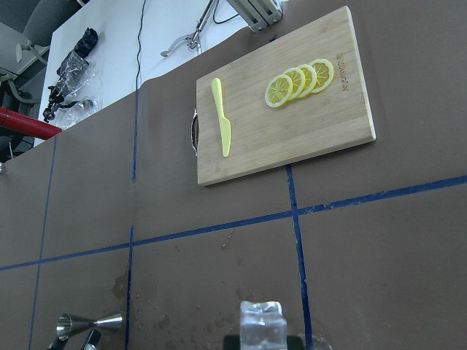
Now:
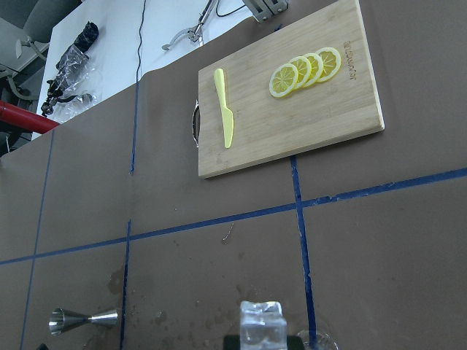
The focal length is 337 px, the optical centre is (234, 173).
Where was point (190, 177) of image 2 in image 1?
[190, 185]
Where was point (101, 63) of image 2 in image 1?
[101, 68]
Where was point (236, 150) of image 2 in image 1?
[234, 159]
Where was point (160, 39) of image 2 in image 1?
[159, 45]
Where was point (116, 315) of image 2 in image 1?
[121, 319]
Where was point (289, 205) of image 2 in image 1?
[285, 212]
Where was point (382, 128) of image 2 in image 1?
[374, 139]
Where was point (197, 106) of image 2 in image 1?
[195, 114]
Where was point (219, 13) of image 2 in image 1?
[216, 20]
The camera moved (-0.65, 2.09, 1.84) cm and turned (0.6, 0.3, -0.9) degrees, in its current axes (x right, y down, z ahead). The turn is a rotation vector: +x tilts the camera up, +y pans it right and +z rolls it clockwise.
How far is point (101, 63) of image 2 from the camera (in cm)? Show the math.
Match in image 1: (101, 68)
Lens distortion: small
Corrected for the turn = (101, 68) rotated by (-0.6, -0.3, 0.9) degrees = (101, 70)
Disparity in y = 70 - 63 = 7 px, too small to triangulate
Depth by eye ≈ 122.6 cm
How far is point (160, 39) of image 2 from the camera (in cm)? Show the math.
Match in image 1: (159, 45)
Lens distortion: small
Corrected for the turn = (159, 45) rotated by (-0.6, -0.3, 0.9) degrees = (159, 48)
Disparity in y = 48 - 39 = 9 px, too small to triangulate
Depth by eye ≈ 104.1 cm
